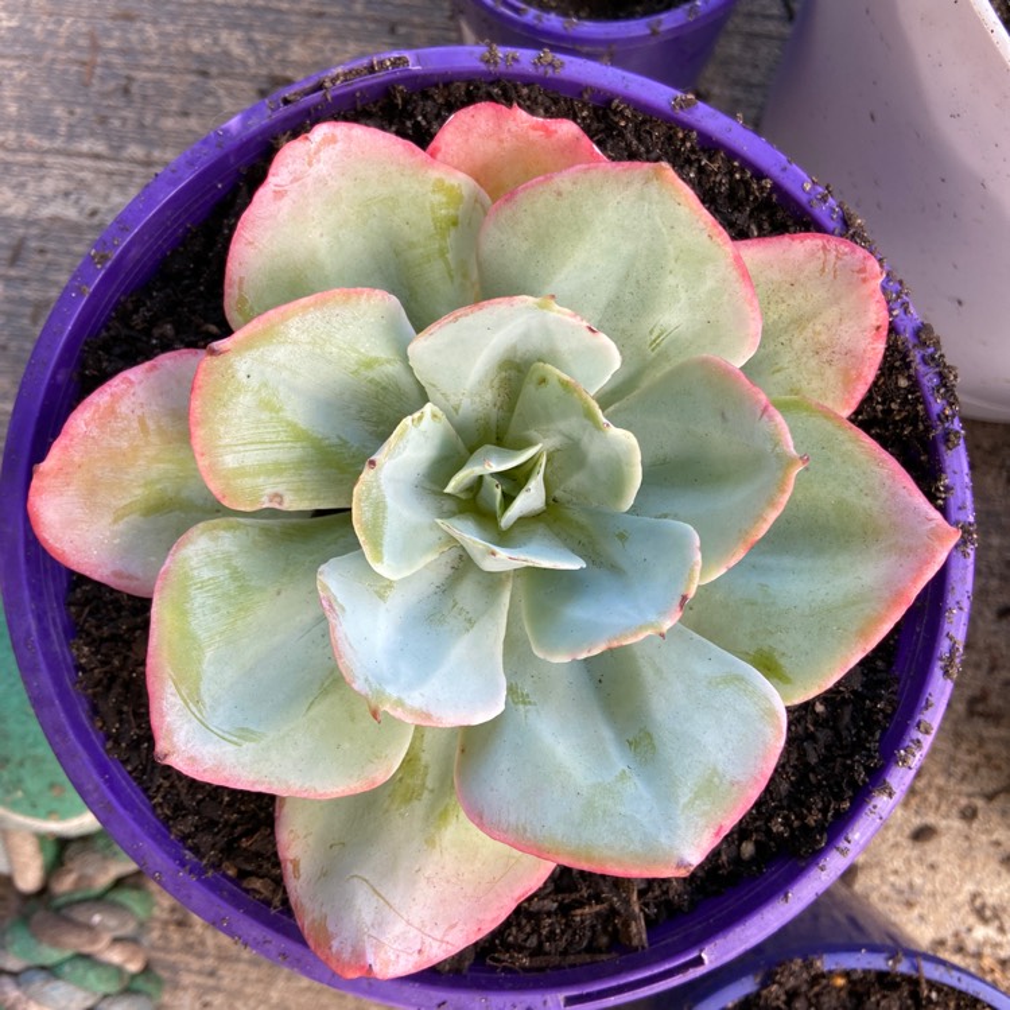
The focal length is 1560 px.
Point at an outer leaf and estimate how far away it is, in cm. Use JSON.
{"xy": [624, 754], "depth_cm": 23.7}
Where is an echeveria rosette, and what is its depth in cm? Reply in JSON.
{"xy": [496, 523], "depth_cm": 24.6}
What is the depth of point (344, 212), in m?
0.250
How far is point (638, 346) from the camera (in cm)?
24.9
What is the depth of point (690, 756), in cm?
23.2
